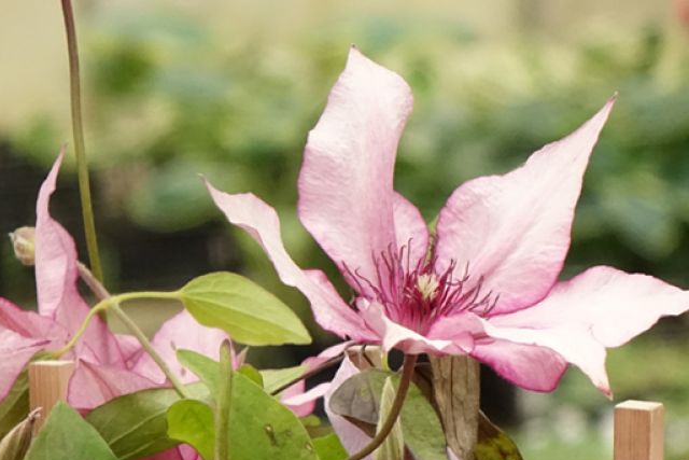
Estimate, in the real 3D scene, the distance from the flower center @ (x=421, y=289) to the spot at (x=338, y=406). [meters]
0.07
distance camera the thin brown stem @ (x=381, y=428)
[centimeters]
123
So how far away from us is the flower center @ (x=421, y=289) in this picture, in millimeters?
1312
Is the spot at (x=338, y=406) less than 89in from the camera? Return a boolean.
true
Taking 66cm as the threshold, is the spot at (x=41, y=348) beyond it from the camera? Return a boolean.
true
